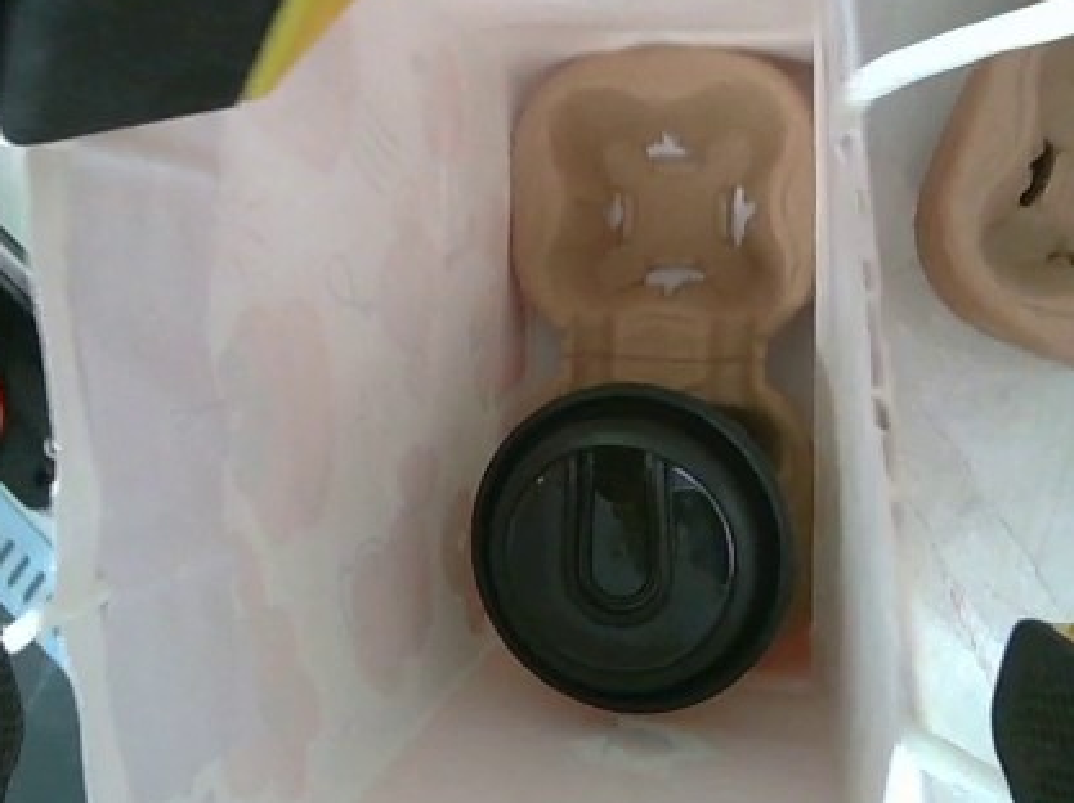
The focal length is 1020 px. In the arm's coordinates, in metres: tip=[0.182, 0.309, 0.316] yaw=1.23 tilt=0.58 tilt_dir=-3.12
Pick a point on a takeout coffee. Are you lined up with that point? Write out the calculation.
Takeout coffee: at (629, 546)
Going straight down, the gripper lands at: (653, 485)
Error right in the picture ≈ -0.007 m
Error up in the picture ≈ -0.017 m
Picture right, in the arm's axes = (cos(yaw), sin(yaw)) = (cos(1.23), sin(1.23)) = (0.334, 0.942)
Picture up, in the arm's axes = (-sin(yaw), cos(yaw)) = (-0.942, 0.334)
Move = error right * picture right + error up * picture up = -0.007 * (0.334, 0.942) + (-0.017) * (-0.942, 0.334) = (0.014, -0.012) m
Target = tip + move = (0.182, 0.309) + (0.014, -0.012) = (0.196, 0.297) m
Length of the move = sqrt(0.014^2 + (-0.012)^2) = 0.018 m
Lined up (within 0.02 m)? 0.018 < 0.02, so yes
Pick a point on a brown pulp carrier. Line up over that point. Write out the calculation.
Brown pulp carrier: at (665, 181)
Going straight down, the gripper lands at: (653, 485)
Error right in the picture ≈ -0.001 m
Error up in the picture ≈ 0.098 m
Picture right, in the arm's axes = (cos(yaw), sin(yaw)) = (cos(1.23), sin(1.23)) = (0.334, 0.942)
Picture up, in the arm's axes = (-sin(yaw), cos(yaw)) = (-0.942, 0.334)
Move = error right * picture right + error up * picture up = -0.001 * (0.334, 0.942) + 0.098 * (-0.942, 0.334) = (-0.093, 0.032) m
Target = tip + move = (0.182, 0.309) + (-0.093, 0.032) = (0.089, 0.341) m
Length of the move = sqrt((-0.093)^2 + 0.032^2) = 0.098 m
Lined up before moving (within 0.02 m)? 0.098 >= 0.02, so no
